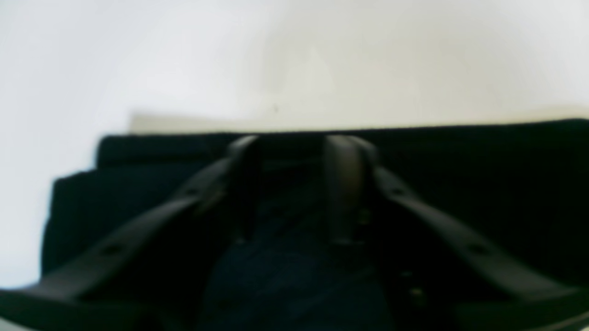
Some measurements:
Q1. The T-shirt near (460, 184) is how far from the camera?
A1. 0.135 metres.

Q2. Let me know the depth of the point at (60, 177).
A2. 0.157 metres.

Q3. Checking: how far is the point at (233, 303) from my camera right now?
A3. 0.131 metres.

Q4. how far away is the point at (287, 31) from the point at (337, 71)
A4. 0.047 metres.

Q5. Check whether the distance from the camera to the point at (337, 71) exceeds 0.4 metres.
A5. Nope.

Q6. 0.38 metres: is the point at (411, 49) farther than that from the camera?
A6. Nope.

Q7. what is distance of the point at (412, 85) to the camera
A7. 0.163 metres.

